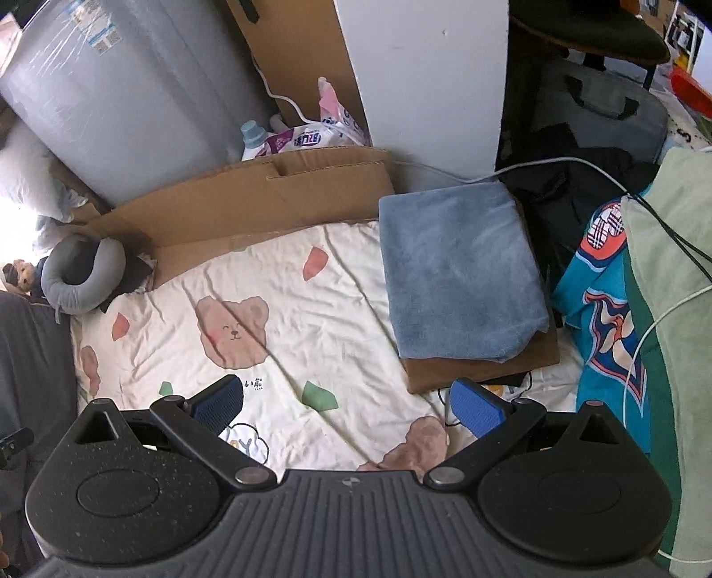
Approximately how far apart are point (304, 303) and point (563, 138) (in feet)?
2.29

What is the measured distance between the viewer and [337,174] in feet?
1.84

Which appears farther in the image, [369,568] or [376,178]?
[376,178]

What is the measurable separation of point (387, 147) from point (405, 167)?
6.3 cm

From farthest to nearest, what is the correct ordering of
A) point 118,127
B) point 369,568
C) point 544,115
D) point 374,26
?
point 544,115
point 118,127
point 374,26
point 369,568

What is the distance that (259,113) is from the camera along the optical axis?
2.348 ft

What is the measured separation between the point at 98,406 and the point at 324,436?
542 mm

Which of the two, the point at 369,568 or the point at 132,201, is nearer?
the point at 369,568

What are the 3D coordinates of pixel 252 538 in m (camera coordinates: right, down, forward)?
(-0.016, 0.037, 0.041)

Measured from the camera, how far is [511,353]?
1.418 ft

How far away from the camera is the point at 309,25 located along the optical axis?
520 mm

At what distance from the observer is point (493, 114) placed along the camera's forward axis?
0.46 metres

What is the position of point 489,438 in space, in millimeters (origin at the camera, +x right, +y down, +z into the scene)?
(32, 32, 70)

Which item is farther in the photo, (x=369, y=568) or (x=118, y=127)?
(x=118, y=127)

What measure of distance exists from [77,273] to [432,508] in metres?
1.06

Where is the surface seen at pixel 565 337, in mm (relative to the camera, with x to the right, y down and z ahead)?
(401, 66, 543)

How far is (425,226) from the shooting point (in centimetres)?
52.6

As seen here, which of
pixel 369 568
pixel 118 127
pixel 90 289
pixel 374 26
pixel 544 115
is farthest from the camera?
pixel 90 289

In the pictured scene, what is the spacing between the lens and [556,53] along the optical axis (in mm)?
463

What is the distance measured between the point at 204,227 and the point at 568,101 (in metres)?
0.93

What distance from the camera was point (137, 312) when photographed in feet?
2.44

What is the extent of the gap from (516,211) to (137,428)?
0.58m

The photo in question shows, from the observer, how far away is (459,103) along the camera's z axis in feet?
1.47
